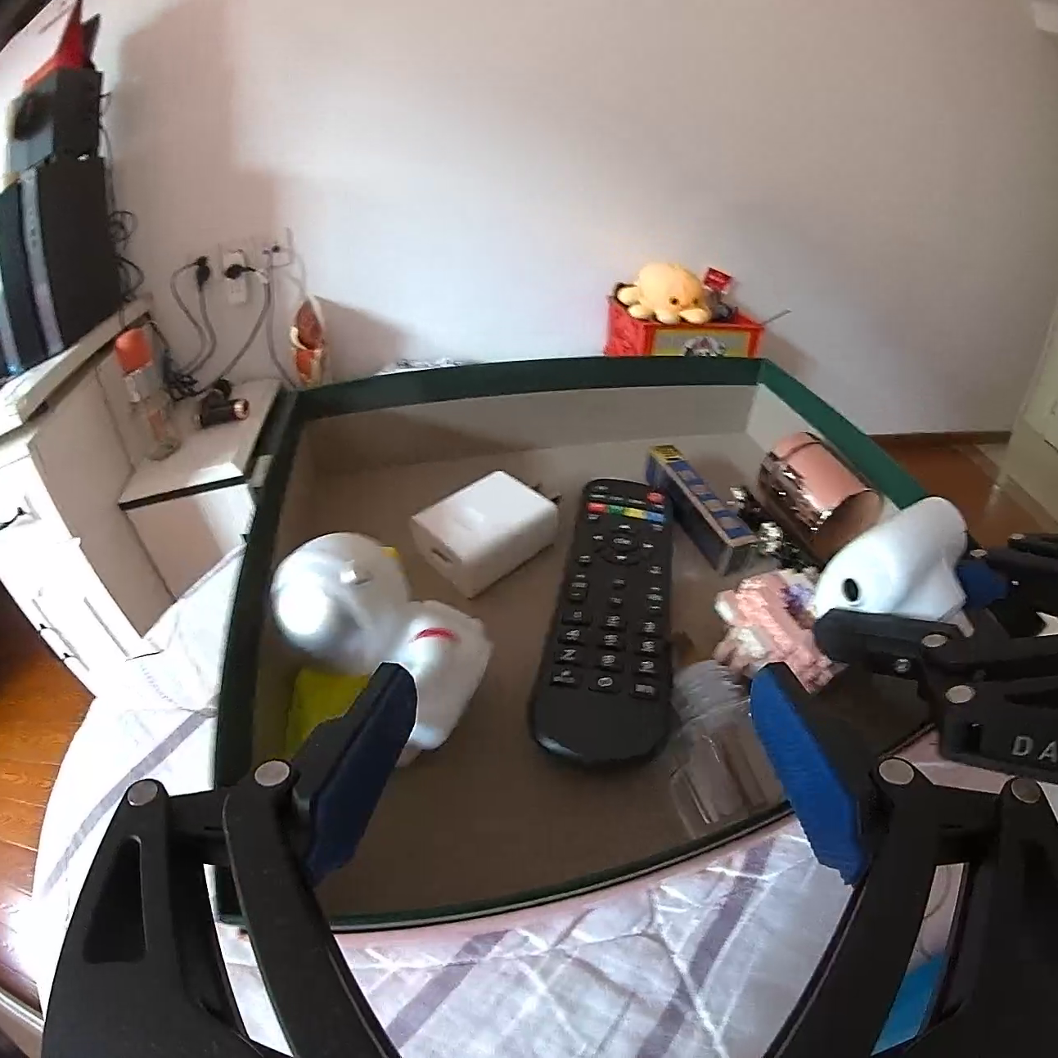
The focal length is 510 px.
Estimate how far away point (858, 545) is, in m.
0.148
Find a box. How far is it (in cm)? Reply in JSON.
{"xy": [629, 335], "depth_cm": 108.6}
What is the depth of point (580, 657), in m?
0.163
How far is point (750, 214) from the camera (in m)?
1.082
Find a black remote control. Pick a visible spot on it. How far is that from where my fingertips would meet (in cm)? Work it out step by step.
Where the fingertips would meet: pixel (578, 664), depth ≈ 13.1 cm
Black remote control: pixel (601, 697), depth ≈ 15.2 cm
Ahead = object depth - fingertip depth = 15.2 - 13.1 = 2.1 cm
Right of the fingertips ≈ 0.7 cm
Down from the fingertips ≈ 1.7 cm
Straight-line distance = √(ahead² + right² + down²) = √(2.1² + 0.7² + 1.7²) = 2.8 cm
